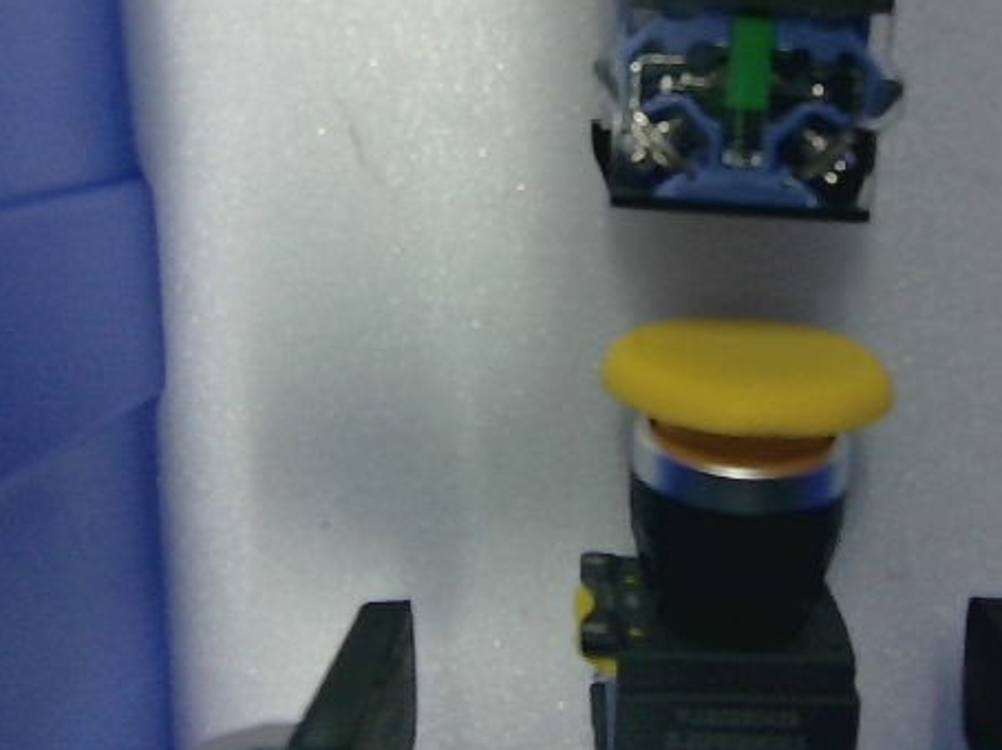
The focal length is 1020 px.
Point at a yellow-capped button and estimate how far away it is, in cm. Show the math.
Location: (716, 376)
Opposite edges: (603, 371), (892, 385)
Apparent size = √((892 − 603)² + (385 − 371)²) = 289 px
Real size ≈ 4.1 cm
Distance from the camera = focal length × real size ÷ apparent size = 1020 × 4.1 ÷ 289 = 14.5 cm
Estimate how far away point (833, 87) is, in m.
0.123
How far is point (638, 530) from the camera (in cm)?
14.2
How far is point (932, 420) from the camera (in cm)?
16.0
